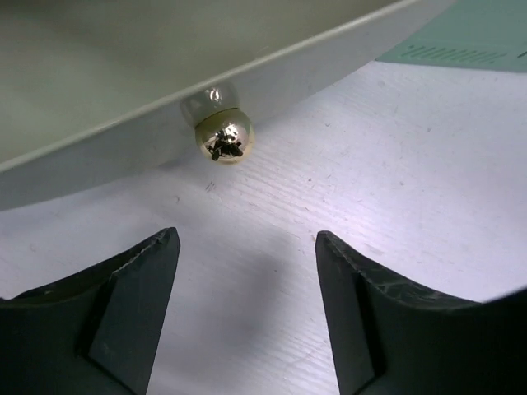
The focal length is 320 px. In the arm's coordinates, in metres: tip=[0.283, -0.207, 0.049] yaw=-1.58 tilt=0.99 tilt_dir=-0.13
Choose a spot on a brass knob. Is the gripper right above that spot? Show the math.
Brass knob: at (225, 140)
Where the gripper would land: (238, 235)
Offset right in the image ≈ -0.012 m
Offset up in the image ≈ 0.036 m
Image right, in the arm's axes = (cos(yaw), sin(yaw)) = (cos(-1.58), sin(-1.58)) = (-0.009, -1.000)
Image up, in the arm's axes = (-sin(yaw), cos(yaw)) = (1.000, -0.009)
Move = offset right × image right + offset up × image up = -0.012 × (-0.009, -1.000) + 0.036 × (1.000, -0.009) = (0.036, 0.012) m
Target = tip + move = (0.283, -0.207) + (0.036, 0.012) = (0.319, -0.195) m
Distance to move = √(0.036² + 0.012²) = 0.038 m
Lined up (within 0.02 m)? 0.038 ≥ 0.02, so no
